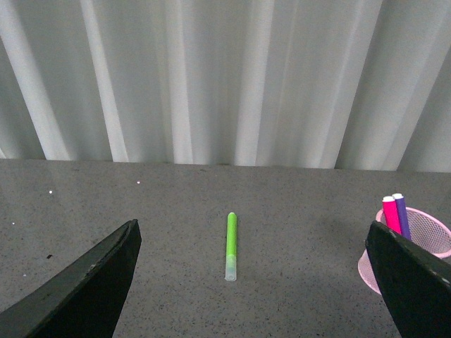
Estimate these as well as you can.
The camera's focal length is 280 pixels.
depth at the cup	375 millimeters
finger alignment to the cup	right: 272 millimeters, then down: 197 millimeters
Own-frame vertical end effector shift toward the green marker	down
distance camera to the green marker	458 millimeters
